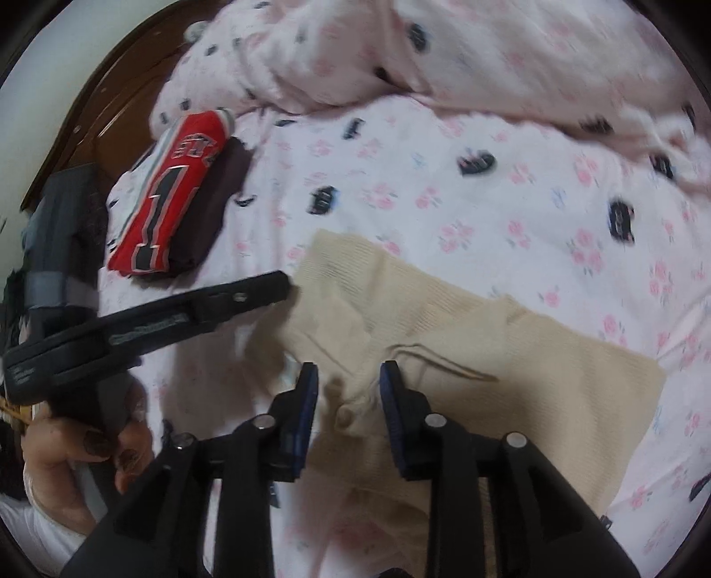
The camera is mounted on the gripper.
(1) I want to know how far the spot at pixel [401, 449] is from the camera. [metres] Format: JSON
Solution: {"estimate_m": 0.074}
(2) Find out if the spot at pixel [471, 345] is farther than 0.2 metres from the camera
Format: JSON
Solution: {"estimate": false}
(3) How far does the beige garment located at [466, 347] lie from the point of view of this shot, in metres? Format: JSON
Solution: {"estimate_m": 0.132}
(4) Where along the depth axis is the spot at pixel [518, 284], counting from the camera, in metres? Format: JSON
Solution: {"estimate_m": 0.148}
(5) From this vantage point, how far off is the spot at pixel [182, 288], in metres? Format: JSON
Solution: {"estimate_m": 0.264}
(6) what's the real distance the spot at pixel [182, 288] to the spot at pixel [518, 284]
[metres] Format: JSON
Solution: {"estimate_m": 0.313}
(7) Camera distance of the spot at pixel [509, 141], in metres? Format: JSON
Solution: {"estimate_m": 0.166}
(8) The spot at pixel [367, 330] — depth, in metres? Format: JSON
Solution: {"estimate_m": 0.159}
